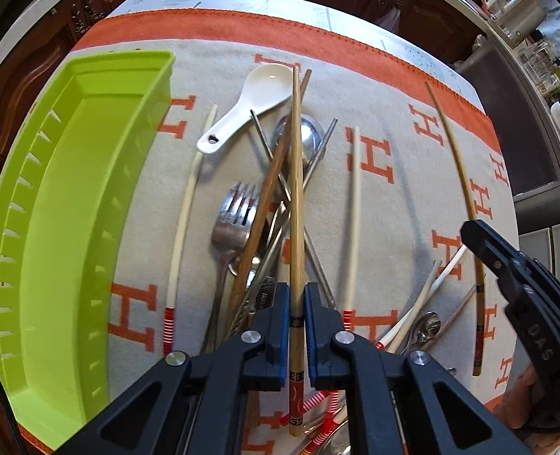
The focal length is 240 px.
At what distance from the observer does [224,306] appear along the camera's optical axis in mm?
144

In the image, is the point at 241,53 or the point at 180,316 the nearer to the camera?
the point at 180,316

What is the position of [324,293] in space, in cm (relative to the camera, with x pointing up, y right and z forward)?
(-4.4, 3.0, 15.8)

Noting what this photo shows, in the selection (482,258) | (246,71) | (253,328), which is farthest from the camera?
(246,71)

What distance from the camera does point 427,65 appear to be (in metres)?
0.274

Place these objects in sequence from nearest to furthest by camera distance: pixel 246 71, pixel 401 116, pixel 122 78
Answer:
pixel 122 78 → pixel 246 71 → pixel 401 116

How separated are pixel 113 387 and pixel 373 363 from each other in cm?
17.3

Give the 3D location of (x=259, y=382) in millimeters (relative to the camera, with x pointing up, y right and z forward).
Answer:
(-49, -7, 66)

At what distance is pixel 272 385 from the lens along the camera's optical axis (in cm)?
6.6

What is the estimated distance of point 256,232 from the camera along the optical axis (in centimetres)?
14.1

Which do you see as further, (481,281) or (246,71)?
(246,71)

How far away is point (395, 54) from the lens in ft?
0.839

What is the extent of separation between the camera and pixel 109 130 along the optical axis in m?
0.149

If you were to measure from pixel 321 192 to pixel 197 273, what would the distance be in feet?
0.339

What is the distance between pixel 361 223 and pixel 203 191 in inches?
4.61

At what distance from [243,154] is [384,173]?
0.118 metres

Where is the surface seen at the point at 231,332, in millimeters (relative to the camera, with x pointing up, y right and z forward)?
(-61, -29, 129)

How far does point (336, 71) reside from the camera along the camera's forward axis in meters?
0.210

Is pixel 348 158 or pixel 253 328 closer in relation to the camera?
pixel 253 328

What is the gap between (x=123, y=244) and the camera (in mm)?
139

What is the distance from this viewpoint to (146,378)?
0.181 feet

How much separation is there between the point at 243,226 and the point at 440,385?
0.404 feet

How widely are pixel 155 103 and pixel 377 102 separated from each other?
204 millimetres
